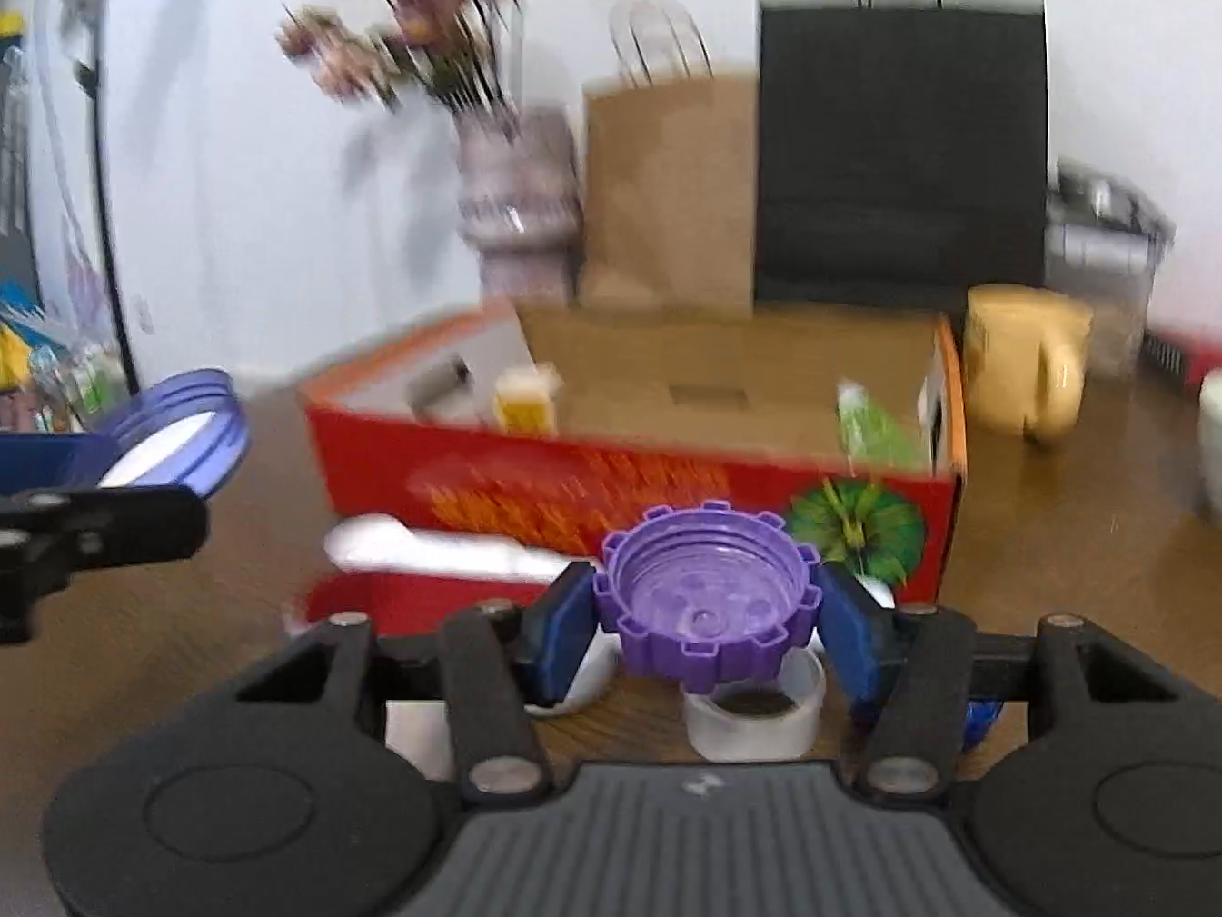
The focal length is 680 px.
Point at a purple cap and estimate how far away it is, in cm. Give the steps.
Position in the image: (708, 593)
Edge pixels: (597, 610), (812, 583)
Size in the image = sqrt((812 - 597)**2 + (610 - 583)**2) = 217 px
Physical size ~ 4.3 cm
Distance = focal length * physical size / size in the image = 680 * 4.3 / 217 = 13.5 cm
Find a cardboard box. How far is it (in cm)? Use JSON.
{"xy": [678, 407], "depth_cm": 48.0}
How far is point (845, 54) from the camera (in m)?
0.500
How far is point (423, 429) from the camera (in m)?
0.291
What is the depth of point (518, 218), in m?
0.655
